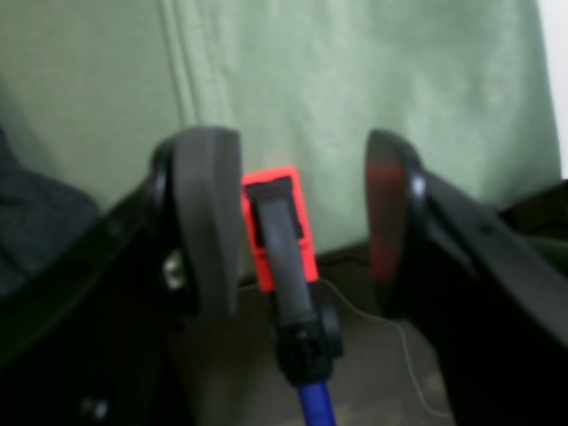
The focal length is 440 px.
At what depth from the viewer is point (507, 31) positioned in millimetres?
207

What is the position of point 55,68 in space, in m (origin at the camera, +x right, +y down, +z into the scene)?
(-0.101, -0.064, 0.198)

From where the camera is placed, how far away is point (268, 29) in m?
0.202

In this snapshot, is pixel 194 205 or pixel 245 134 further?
pixel 245 134

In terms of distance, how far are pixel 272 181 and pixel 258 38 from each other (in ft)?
0.217

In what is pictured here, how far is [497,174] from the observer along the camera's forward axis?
211 mm

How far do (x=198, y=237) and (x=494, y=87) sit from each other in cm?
18.1

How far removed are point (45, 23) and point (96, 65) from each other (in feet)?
0.092

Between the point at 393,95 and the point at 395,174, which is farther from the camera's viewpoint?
the point at 393,95

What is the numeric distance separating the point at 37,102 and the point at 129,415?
167 millimetres

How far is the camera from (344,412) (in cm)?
99.5

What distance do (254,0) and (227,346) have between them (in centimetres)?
86.8

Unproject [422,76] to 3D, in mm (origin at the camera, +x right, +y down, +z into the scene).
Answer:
(66, -65, 208)

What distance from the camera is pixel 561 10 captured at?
211 mm

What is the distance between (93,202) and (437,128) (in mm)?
164

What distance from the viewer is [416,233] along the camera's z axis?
0.266ft

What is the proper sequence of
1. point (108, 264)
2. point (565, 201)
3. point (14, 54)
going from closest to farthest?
point (108, 264) → point (14, 54) → point (565, 201)

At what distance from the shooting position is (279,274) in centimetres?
17.9

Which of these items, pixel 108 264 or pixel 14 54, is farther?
pixel 14 54

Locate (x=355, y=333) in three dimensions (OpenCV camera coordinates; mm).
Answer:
(158, 264, 981)

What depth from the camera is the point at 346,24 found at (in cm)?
20.4

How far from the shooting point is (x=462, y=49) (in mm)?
207

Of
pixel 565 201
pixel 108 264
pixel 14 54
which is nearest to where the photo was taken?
pixel 108 264
